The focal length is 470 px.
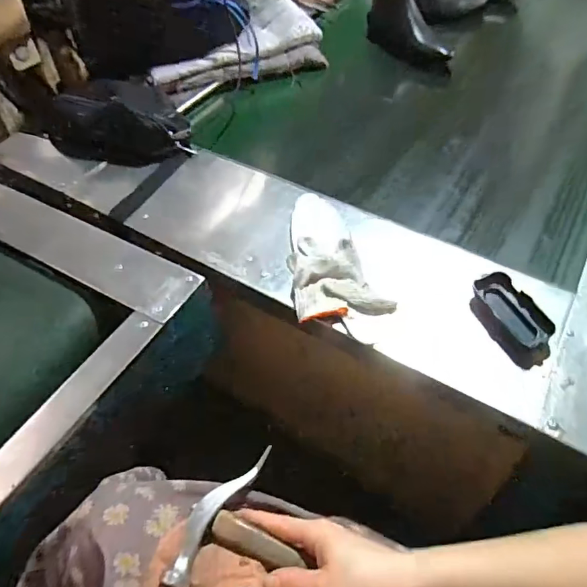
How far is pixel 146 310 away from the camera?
0.61 meters

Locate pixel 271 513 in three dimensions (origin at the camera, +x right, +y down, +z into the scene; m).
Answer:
(-0.019, 0.206, 0.456)

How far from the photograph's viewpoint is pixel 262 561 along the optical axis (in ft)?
1.43

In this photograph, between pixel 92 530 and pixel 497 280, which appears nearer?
pixel 92 530

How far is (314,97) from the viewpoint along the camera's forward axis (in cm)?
99.4

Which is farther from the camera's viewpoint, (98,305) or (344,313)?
(98,305)

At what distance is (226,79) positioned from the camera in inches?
38.21

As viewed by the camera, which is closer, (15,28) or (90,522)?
(90,522)

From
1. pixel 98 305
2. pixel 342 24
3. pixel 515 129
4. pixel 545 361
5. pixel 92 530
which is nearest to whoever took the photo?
pixel 92 530

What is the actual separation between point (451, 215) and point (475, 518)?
43.7 cm

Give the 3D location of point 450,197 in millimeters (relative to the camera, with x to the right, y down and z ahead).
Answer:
(265, -161, 758)

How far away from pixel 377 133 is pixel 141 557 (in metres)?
0.79

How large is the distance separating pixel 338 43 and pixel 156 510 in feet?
3.38

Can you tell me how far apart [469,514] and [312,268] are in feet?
1.12

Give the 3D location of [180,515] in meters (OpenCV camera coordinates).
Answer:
(-0.107, 0.212, 0.473)

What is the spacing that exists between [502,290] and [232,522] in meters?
0.41

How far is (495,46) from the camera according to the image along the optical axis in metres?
1.19

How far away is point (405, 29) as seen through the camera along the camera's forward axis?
100.6 cm

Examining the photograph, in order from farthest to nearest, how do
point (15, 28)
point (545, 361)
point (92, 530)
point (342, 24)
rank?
point (15, 28) > point (342, 24) > point (545, 361) > point (92, 530)

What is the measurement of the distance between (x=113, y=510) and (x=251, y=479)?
0.432 feet

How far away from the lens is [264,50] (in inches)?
39.74

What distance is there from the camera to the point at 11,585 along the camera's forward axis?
540 mm

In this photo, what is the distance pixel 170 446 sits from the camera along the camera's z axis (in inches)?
24.83
